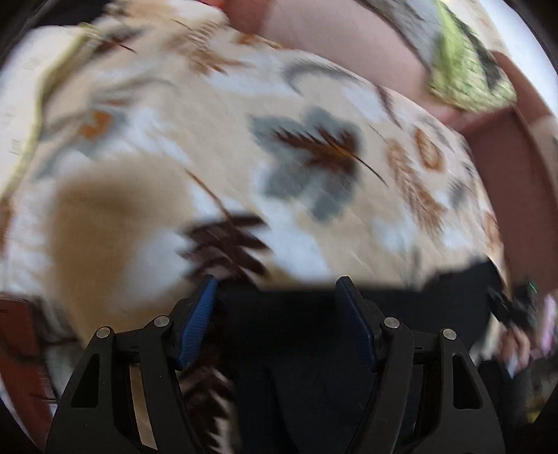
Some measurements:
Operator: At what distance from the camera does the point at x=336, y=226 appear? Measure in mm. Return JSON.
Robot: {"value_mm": 183}
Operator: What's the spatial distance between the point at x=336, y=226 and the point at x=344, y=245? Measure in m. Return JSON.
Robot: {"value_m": 0.018}
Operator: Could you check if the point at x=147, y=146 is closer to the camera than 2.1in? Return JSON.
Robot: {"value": false}
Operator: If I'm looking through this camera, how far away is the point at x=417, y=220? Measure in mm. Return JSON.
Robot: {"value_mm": 241}
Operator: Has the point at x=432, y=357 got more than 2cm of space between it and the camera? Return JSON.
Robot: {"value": true}
